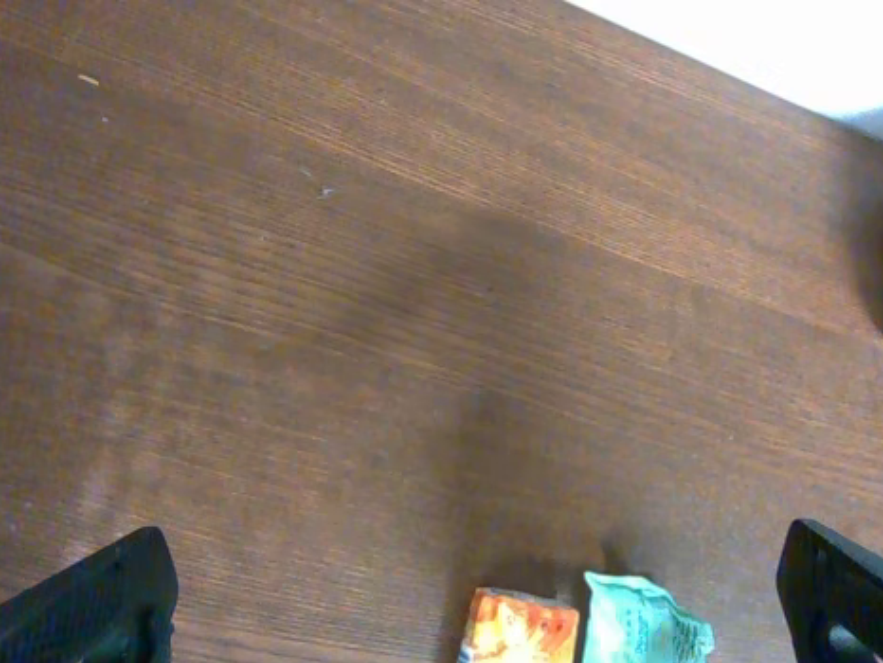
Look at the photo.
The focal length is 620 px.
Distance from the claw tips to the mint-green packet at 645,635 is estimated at 0.252 m.
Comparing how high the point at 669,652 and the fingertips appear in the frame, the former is lower.
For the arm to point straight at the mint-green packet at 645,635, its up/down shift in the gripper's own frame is 0.194 m down.
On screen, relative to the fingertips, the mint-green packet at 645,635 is lower.
